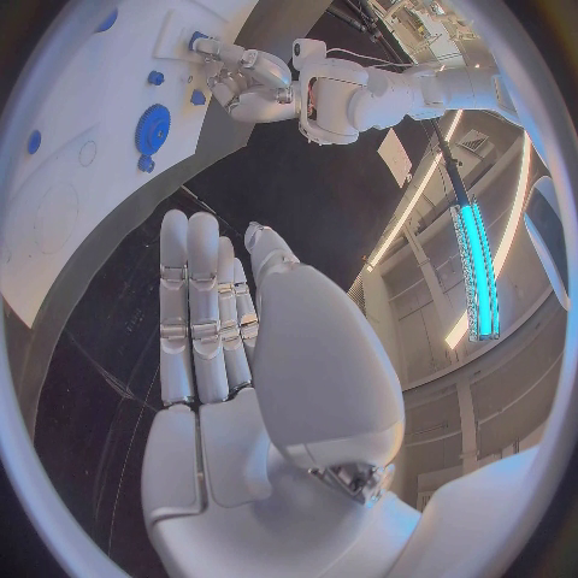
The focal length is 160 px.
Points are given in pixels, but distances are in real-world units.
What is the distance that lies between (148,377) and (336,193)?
1.29 metres

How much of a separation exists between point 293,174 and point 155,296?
0.92 metres

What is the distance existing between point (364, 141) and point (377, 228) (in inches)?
20.12

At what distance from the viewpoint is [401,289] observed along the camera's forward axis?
96.25 inches

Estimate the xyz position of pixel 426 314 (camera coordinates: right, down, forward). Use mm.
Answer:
(2328, 338, 2018)

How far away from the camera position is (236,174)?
0.86 meters

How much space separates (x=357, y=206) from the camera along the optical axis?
3.283 ft

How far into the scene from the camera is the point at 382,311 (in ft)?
7.47

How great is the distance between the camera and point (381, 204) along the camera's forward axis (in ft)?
3.28

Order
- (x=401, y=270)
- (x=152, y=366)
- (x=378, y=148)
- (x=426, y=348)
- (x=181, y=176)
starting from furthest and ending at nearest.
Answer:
(x=401, y=270) > (x=426, y=348) > (x=378, y=148) > (x=152, y=366) > (x=181, y=176)

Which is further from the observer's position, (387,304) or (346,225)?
(387,304)

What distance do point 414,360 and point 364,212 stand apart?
2.21 meters

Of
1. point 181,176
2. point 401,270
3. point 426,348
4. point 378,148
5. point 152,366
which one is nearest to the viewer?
point 181,176

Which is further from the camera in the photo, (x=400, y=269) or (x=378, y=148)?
(x=400, y=269)

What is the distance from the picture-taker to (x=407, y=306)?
7.726ft

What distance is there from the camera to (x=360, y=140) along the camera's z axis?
0.82 m

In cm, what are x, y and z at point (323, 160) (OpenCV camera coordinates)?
(24.8, -63.8, 87.5)

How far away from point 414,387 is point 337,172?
1809mm

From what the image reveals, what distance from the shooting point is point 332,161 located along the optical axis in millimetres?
880

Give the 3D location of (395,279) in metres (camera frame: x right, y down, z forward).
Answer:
(2.056, -0.132, 2.567)

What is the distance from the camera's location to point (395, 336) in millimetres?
2342

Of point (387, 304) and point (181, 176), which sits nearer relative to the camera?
point (181, 176)

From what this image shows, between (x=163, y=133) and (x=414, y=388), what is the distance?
2.19 meters
